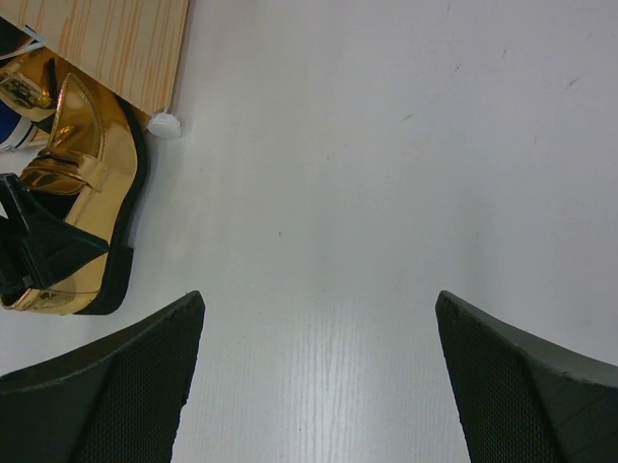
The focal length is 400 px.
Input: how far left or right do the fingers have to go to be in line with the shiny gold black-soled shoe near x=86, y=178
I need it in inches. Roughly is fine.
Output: Just about 9 inches left.
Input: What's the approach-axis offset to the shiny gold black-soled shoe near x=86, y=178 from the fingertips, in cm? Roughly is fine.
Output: 24 centimeters from the fingertips.
